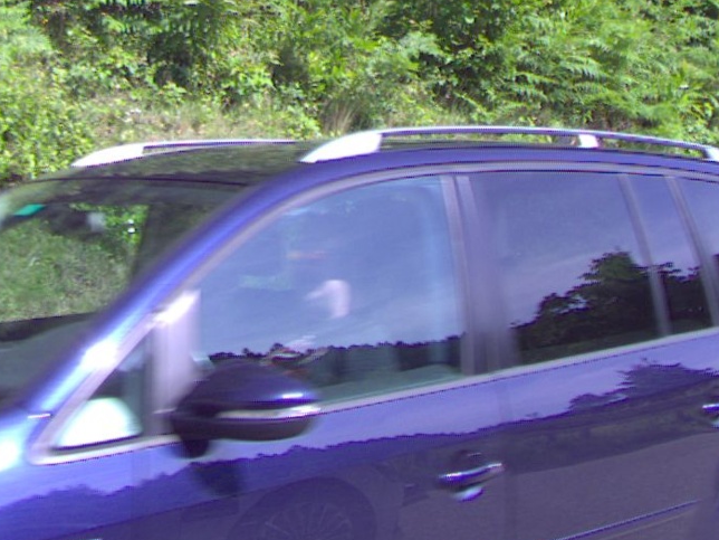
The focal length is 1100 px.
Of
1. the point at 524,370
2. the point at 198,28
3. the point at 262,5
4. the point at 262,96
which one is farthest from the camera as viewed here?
the point at 262,5

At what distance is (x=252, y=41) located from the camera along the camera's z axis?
33.7 feet

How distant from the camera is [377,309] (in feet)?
13.9

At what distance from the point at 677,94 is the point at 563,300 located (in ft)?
28.2

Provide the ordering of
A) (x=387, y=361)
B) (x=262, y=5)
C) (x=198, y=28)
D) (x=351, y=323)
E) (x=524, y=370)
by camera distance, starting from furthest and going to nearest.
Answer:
(x=262, y=5)
(x=198, y=28)
(x=351, y=323)
(x=524, y=370)
(x=387, y=361)

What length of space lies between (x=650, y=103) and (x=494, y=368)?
9256 mm

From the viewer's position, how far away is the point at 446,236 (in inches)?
169

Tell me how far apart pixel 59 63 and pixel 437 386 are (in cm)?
672

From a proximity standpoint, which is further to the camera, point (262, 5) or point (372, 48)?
point (372, 48)

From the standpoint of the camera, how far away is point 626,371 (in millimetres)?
2822

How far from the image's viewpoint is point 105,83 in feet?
28.8

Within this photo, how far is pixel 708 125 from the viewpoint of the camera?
12.3 m

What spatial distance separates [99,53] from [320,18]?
2192 millimetres

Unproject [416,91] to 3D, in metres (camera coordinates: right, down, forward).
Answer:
(0.52, -1.66, 10.94)

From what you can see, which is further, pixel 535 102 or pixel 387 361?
pixel 535 102

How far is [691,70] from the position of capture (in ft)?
40.9

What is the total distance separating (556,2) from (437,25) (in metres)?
1.47

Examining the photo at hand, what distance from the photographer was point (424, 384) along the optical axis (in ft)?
8.98

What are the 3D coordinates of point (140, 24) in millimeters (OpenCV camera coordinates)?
(-1837, -1986, 9048)

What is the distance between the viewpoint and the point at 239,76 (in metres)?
9.44

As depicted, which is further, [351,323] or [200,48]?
[200,48]

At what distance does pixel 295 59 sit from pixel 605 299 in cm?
664

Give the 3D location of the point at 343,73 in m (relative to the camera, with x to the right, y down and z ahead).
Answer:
(-0.16, -1.76, 10.37)
